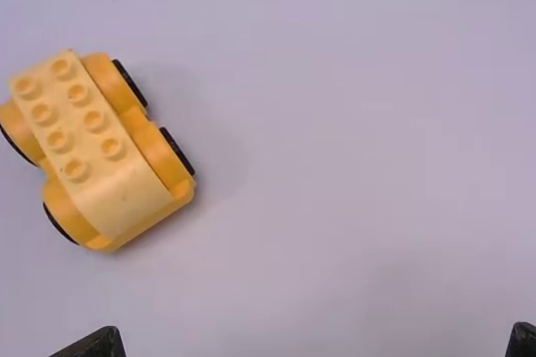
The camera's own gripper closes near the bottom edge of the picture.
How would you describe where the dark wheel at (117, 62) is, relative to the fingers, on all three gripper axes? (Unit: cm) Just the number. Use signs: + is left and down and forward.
(+9.5, -5.2, +12.7)

